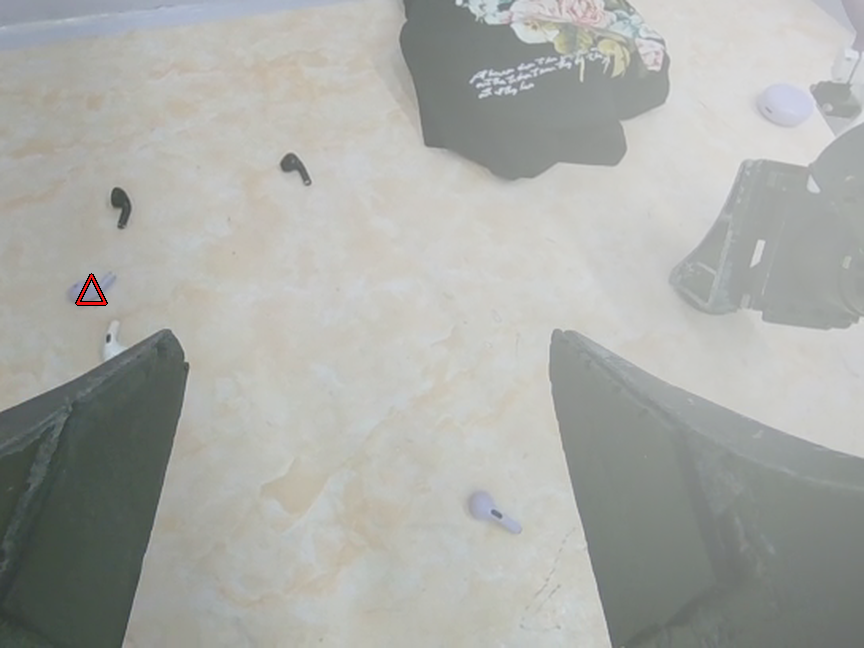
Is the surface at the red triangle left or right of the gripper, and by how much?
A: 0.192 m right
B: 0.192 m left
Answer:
B
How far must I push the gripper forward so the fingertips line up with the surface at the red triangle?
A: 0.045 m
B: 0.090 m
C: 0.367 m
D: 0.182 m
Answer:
D
